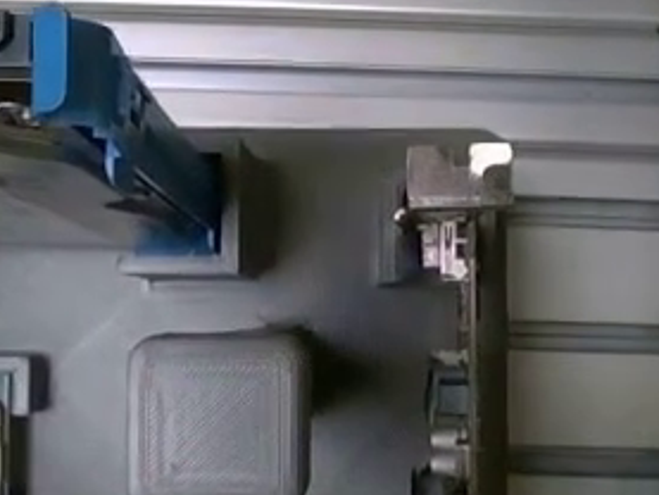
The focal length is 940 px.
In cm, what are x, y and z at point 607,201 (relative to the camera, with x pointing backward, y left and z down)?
(-29.8, -9.0, -1.5)

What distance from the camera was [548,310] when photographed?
0.969 ft

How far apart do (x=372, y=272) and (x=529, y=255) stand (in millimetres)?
51

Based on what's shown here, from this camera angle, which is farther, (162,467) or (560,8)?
(560,8)

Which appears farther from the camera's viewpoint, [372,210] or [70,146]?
[372,210]

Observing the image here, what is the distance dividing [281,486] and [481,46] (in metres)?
0.193

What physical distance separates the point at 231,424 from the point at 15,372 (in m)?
0.152

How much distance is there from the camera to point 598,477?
29.1 centimetres

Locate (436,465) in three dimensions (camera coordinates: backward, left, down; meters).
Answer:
(-0.220, -0.026, 0.052)

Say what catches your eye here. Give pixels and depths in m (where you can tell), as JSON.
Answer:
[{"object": "silver bracket", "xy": [450, 193], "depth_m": 0.170}, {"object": "gpu", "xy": [484, 417]}, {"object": "tray", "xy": [84, 277], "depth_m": 0.294}]

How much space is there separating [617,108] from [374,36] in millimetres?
81

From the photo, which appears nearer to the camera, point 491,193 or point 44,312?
point 491,193

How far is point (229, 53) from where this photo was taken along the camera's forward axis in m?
0.305

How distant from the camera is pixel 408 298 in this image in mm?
291

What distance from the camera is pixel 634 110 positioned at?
299 mm

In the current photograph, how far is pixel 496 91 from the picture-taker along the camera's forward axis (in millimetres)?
301

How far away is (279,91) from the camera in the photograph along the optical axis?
30.4 centimetres

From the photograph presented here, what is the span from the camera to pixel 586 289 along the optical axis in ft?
0.969
